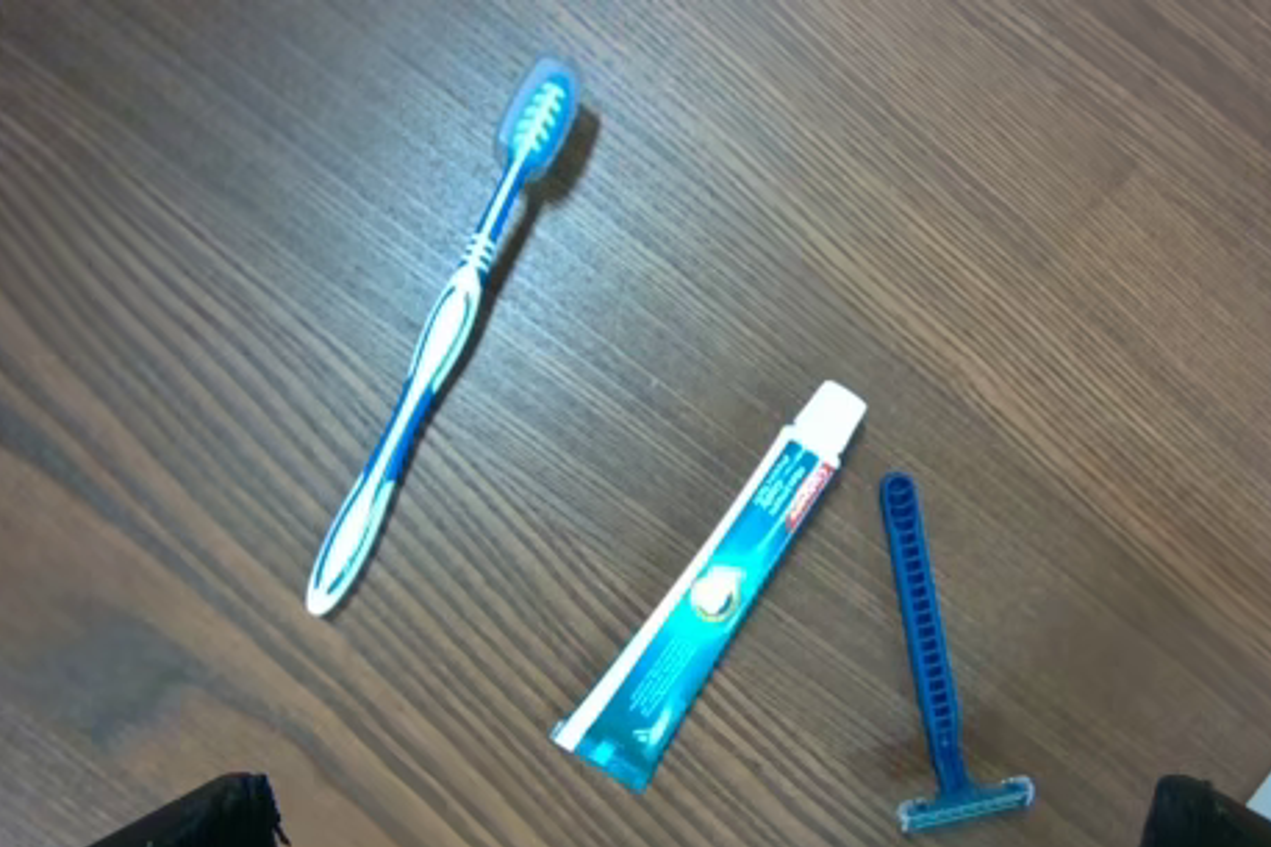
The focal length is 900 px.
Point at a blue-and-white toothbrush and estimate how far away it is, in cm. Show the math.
Location: (542, 109)
Edge pixels: (327, 611), (561, 65)
Size in pixels = √((561 - 327)² + (611 - 65)²) = 594 px
Actual size ≈ 18.6 cm
Distance = focal length · actual size / size in pixels = 900 · 18.6 / 594 = 28.2 cm
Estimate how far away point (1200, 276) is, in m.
0.304
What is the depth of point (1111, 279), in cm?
30.2
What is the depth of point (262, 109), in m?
0.288
